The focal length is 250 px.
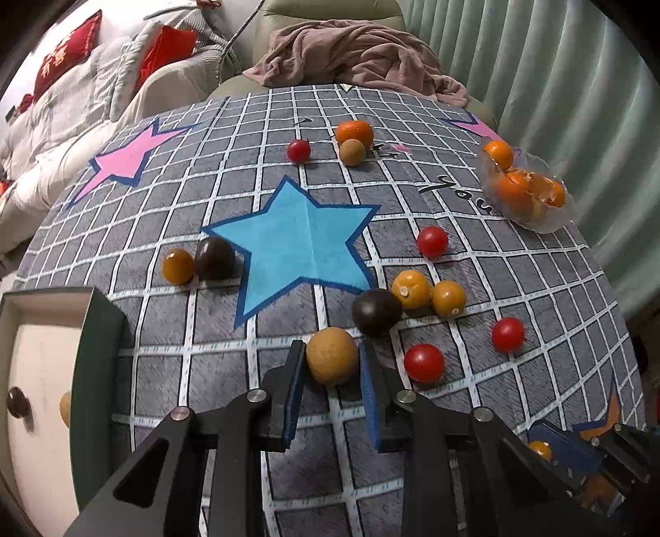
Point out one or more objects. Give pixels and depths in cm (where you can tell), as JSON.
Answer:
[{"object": "orange", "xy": [354, 131], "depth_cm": 21.6}, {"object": "brown blanket", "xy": [363, 53]}, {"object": "small dark fruit", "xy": [17, 401]}, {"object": "dark plum", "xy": [376, 312], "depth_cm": 12.4}, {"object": "tan round fruit", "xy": [332, 355], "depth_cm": 10.6}, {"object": "open box", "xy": [95, 351]}]

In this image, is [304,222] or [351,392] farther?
[304,222]

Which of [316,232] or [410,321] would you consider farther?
[316,232]

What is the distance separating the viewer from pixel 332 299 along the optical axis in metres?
0.147

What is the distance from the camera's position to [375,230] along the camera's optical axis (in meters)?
0.180

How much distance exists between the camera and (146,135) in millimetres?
282

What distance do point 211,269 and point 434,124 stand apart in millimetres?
379

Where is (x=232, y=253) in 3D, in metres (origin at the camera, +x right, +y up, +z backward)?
(-0.062, 0.018, -0.148)

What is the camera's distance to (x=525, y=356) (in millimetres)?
131

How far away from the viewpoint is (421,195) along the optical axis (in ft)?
0.682

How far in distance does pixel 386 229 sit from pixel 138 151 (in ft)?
1.191

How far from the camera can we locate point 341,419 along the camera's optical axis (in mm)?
111

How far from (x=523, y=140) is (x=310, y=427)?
3.067 ft

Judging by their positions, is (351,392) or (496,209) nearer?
(351,392)

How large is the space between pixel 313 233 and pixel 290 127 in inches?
7.36

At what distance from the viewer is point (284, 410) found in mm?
73

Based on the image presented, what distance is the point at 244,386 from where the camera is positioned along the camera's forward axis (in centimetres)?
11.6

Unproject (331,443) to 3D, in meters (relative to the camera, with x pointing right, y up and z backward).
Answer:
(-0.001, -0.077, -0.105)
